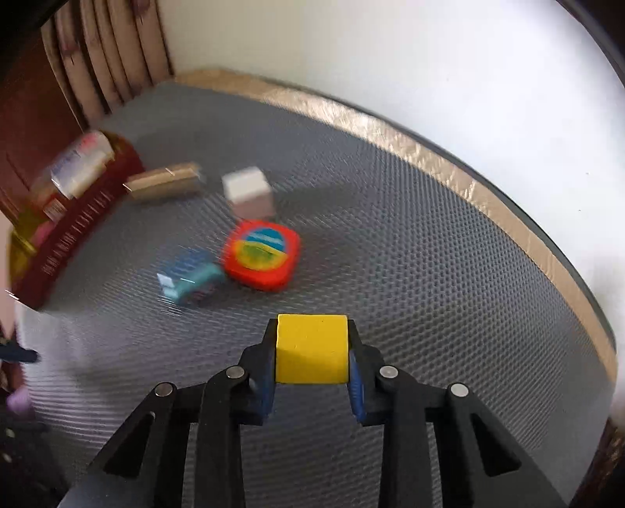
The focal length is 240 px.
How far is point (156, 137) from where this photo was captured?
26.8cm

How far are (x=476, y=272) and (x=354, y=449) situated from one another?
15.9cm

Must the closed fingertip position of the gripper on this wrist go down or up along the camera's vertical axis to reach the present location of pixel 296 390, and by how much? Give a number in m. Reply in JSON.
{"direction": "down", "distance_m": 0.038}

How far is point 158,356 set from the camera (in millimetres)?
136

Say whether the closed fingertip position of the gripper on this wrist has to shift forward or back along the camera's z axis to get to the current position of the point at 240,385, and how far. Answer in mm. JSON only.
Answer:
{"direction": "back", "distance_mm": 60}

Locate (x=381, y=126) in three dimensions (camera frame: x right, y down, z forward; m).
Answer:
(0.090, -0.176, 0.256)

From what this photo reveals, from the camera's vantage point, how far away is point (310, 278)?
0.536ft

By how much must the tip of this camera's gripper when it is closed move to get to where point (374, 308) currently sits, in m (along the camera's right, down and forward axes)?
(0.041, -0.009, 0.024)

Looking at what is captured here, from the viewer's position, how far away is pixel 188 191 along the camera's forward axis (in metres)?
0.205

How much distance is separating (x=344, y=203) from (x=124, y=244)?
8.20 inches

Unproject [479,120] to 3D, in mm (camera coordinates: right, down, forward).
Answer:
(182, -157, 175)

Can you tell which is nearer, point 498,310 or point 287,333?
point 287,333

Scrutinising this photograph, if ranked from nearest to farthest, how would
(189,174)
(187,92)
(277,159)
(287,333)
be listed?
(287,333), (189,174), (277,159), (187,92)

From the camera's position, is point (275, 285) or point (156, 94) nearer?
point (275, 285)

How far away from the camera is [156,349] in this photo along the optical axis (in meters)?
0.138

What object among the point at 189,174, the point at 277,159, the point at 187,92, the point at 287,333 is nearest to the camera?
the point at 287,333

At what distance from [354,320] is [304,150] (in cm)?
17.6

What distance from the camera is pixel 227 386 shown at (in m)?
0.066

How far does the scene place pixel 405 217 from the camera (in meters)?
0.187

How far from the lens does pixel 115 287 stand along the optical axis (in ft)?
0.523

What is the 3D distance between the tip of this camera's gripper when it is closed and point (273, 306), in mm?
37

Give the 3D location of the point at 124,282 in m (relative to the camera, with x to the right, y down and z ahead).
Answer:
(-0.160, 0.014, 0.162)

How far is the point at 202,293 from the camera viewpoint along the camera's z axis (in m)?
0.145

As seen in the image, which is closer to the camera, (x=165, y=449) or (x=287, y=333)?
(x=165, y=449)

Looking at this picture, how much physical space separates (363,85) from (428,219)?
212 millimetres

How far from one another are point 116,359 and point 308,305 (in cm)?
15.8

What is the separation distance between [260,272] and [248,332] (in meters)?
0.039
